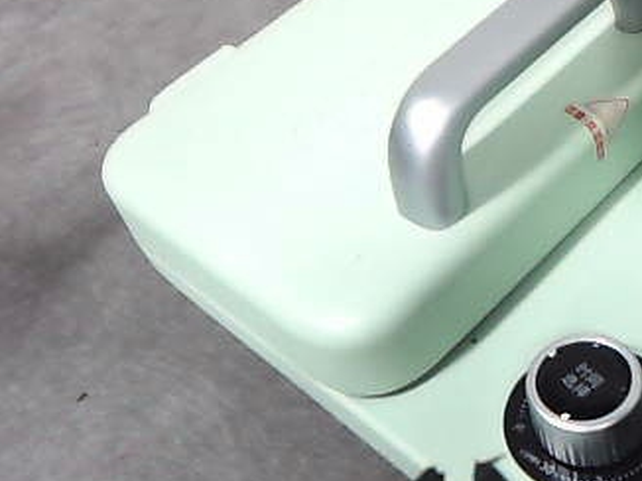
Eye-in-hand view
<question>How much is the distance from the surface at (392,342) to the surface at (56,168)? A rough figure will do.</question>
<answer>about 13 in</answer>
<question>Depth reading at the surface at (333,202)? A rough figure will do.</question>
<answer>about 12 in</answer>
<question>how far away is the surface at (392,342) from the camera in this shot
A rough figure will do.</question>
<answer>about 10 in</answer>
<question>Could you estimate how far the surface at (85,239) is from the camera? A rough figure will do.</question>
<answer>about 19 in</answer>
